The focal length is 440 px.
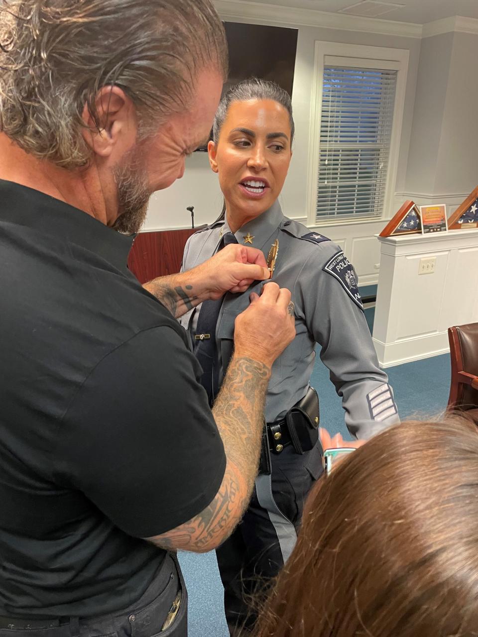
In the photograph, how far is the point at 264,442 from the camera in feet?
3.52

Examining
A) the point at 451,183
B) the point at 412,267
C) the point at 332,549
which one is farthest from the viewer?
the point at 451,183

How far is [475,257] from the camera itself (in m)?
3.55

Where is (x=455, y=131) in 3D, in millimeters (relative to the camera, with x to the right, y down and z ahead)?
(2347, -2024, 4754)

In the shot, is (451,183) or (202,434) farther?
(451,183)

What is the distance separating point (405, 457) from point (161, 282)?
838 mm

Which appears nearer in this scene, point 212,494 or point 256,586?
point 212,494

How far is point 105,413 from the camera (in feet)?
1.62

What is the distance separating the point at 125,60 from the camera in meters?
0.52

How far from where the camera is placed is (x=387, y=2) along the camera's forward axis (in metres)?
3.88

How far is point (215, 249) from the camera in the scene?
129 centimetres

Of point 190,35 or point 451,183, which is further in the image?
point 451,183

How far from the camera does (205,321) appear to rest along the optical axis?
1143 mm

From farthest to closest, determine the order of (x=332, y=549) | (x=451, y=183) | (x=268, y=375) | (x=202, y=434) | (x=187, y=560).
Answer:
(x=451, y=183) → (x=187, y=560) → (x=268, y=375) → (x=202, y=434) → (x=332, y=549)

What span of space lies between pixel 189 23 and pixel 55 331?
0.41 meters

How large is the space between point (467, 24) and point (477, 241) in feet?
8.23

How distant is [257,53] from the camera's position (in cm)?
377

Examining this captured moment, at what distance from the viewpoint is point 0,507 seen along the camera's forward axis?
1.95 ft

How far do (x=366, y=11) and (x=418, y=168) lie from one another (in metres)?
1.71

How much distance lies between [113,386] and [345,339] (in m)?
0.66

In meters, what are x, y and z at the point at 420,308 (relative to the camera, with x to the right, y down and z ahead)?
(1.42, -0.08, 3.44)

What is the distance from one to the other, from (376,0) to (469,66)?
57.0 inches

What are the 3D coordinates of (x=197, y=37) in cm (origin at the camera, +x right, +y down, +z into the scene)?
(-5, -36, 56)
